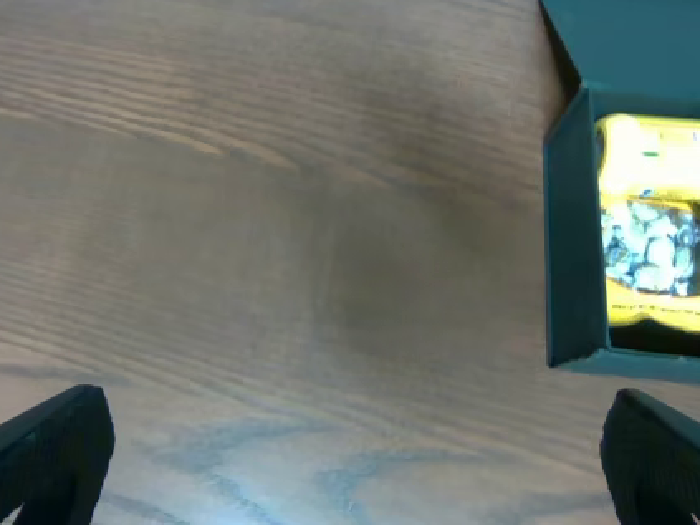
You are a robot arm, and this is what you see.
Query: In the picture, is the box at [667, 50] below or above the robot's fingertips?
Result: above
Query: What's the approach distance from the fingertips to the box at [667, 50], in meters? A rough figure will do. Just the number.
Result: 0.37
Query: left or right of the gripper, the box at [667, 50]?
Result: right
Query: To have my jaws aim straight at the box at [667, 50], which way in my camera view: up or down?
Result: up
